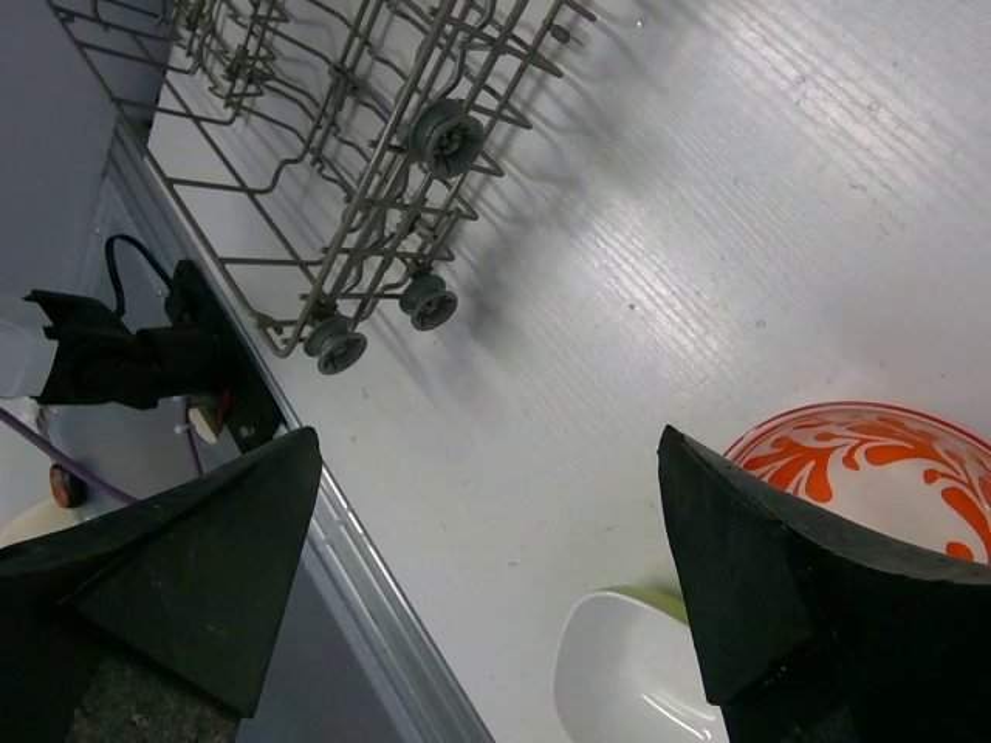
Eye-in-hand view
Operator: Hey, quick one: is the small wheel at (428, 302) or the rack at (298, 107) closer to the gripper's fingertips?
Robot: the small wheel
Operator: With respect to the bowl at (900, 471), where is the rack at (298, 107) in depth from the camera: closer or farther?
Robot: farther
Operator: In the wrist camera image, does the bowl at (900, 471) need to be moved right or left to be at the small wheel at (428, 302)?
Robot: left
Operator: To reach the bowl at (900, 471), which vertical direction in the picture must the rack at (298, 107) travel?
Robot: down
